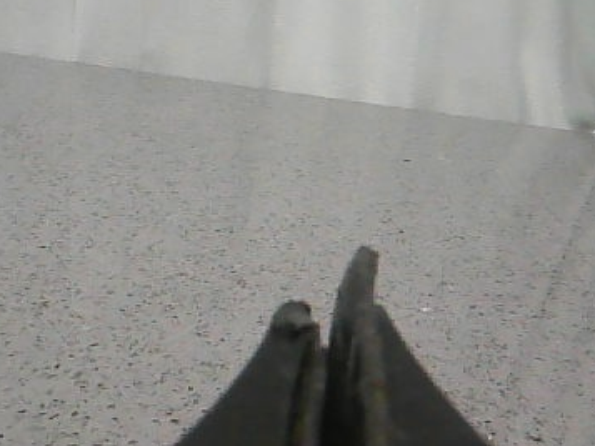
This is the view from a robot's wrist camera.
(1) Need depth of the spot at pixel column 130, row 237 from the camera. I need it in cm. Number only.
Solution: 41.9
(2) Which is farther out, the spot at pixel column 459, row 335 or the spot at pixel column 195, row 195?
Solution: spot at pixel column 195, row 195
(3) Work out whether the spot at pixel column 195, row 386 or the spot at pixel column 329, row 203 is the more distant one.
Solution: spot at pixel column 329, row 203
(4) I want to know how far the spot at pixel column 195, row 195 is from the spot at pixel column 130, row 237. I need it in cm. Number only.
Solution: 7.6
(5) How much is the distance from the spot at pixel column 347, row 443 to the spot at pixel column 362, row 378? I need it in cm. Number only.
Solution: 0.7
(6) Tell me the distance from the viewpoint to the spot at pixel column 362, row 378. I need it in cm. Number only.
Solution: 9.6
